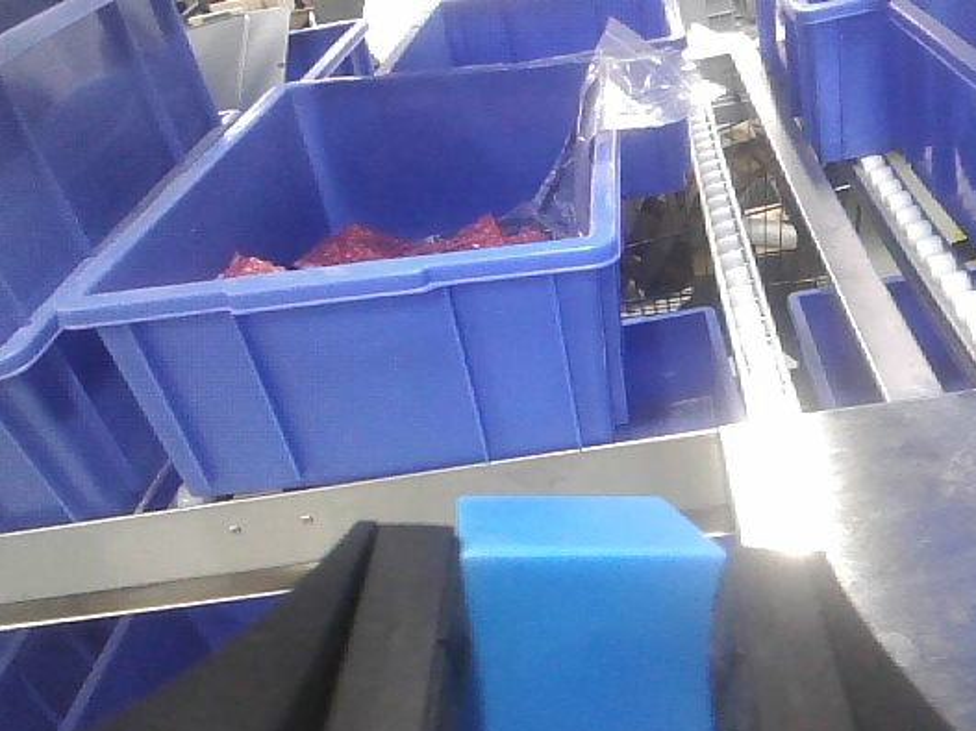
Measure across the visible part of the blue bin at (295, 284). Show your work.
Real size ≈ 33.5 cm
Edge pixels: (60, 308), (618, 253)
Size in the image = √((618 - 60)² + (308 - 253)²) = 561 px
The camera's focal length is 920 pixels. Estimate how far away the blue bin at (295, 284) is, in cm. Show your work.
Depth = focal length × real size / size in the image = 920 × 33.5 / 561 = 54.9 cm
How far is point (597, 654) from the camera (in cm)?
11.7
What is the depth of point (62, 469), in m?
0.645
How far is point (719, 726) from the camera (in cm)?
10.6
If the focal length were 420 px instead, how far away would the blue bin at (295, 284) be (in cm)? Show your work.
Depth = focal length × real size / size in the image = 420 × 33.5 / 561 = 25.1 cm
